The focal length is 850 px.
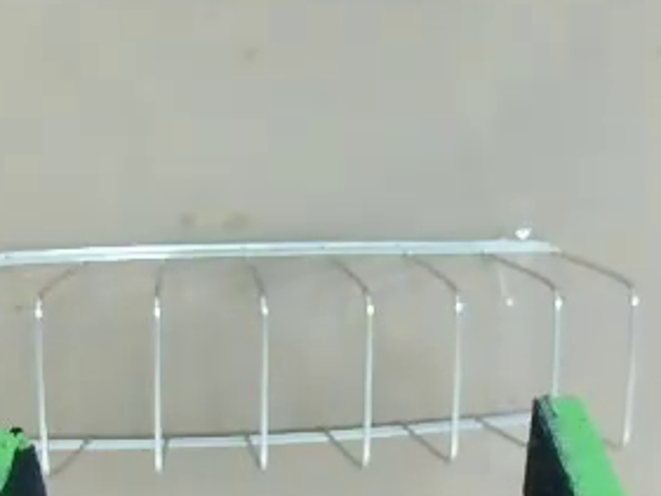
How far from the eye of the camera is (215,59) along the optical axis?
387mm

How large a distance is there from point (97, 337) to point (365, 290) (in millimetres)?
127

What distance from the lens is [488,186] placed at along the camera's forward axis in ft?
1.346

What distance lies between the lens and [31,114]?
375mm

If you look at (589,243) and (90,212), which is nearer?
(90,212)

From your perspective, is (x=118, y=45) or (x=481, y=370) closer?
(x=118, y=45)

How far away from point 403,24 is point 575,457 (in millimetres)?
314

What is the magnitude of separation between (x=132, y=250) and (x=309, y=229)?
3.23 inches

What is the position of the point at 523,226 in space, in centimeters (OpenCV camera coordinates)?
(9.5, -1.0, 41.4)

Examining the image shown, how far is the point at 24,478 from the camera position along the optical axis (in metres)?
0.123

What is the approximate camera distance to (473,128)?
0.407 metres

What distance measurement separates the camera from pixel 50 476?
0.384 metres

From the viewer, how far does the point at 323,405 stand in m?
0.402

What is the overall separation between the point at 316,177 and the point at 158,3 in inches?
4.33

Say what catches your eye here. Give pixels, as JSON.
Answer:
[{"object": "wire rack", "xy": [248, 349]}]

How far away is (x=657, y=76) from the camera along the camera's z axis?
16.61 inches

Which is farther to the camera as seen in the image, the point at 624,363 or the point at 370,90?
the point at 624,363

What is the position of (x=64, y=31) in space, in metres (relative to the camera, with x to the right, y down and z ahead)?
(-0.123, -0.100, 0.375)
